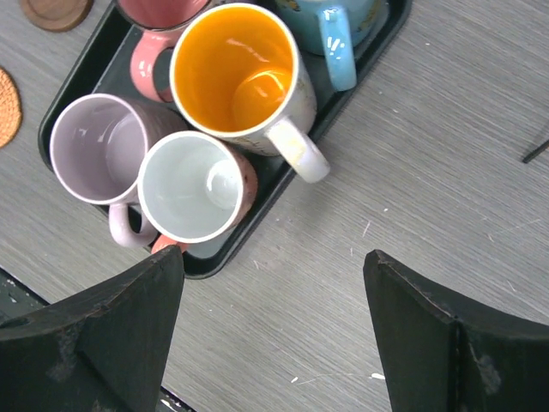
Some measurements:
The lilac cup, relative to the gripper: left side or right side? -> left
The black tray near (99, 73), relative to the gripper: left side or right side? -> left
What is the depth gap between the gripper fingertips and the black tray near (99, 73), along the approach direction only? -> 275mm
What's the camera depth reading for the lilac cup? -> 372mm
